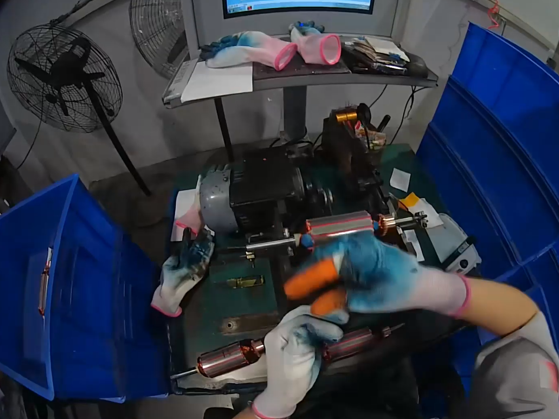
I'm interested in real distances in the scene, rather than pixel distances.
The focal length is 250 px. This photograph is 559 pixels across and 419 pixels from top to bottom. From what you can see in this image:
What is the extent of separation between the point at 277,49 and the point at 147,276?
52.5cm

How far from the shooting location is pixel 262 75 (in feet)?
1.14

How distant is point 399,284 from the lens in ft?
0.61

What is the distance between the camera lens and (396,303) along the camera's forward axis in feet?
0.61

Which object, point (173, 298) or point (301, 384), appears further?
point (173, 298)

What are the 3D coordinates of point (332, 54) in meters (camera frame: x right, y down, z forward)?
(0.076, -0.252, 0.341)

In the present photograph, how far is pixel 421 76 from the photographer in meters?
0.37

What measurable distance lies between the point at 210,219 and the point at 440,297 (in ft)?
1.23

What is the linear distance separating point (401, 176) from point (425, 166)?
0.09 metres

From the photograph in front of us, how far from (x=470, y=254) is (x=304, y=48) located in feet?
1.77

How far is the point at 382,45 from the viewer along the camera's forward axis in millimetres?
350

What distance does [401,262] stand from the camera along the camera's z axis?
195mm

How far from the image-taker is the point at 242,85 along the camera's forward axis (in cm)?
33.5

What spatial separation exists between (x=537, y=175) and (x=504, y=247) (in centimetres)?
18.4

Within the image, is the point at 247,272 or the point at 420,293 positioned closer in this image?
the point at 420,293

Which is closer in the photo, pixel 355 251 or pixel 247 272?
pixel 355 251

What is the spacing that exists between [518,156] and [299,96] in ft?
1.73

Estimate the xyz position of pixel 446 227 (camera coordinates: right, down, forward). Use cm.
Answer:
(39.1, 4.1, 49.3)

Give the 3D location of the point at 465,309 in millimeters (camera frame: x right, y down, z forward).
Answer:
(179, 100, 181)

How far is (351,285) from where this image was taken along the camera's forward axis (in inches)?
7.70

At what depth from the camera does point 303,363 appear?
0.20 meters
